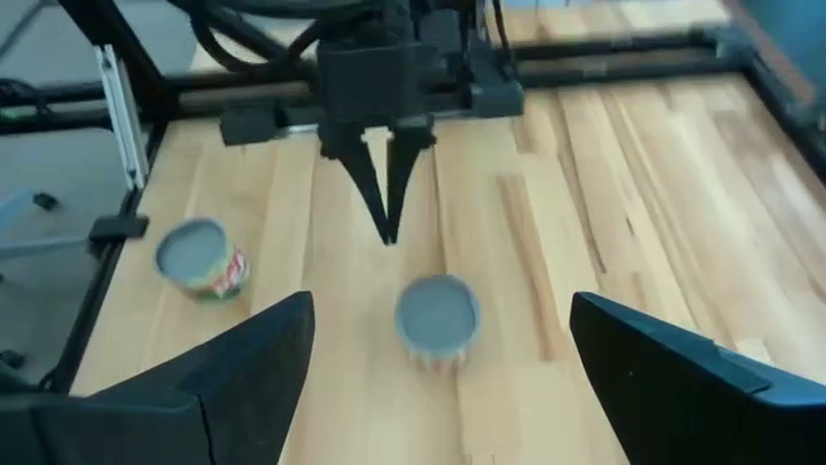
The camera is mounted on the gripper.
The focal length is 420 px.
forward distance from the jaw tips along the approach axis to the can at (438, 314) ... 185 millimetres
